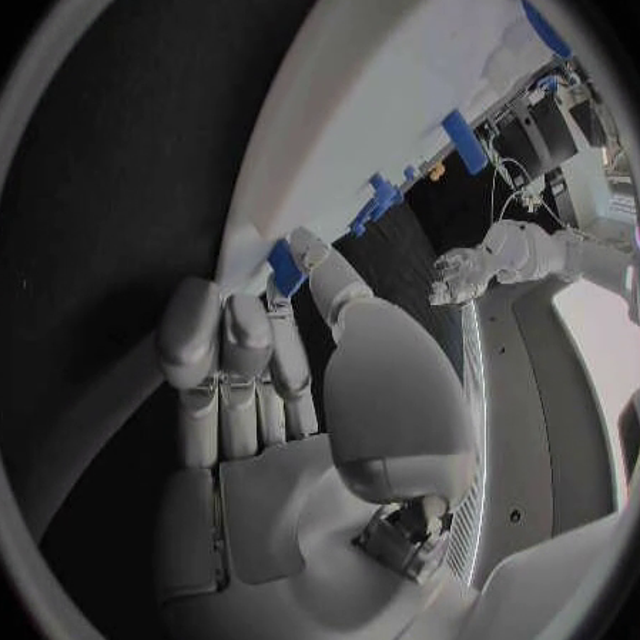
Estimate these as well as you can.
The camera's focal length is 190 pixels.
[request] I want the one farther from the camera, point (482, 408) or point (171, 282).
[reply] In this photo, of point (482, 408) and point (171, 282), the more distant one is point (482, 408).
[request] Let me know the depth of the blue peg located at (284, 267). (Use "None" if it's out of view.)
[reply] The blue peg located at (284, 267) has a depth from the camera of 4.6 in.
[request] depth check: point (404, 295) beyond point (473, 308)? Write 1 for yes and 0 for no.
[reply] 0
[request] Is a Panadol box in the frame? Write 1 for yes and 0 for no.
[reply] 0
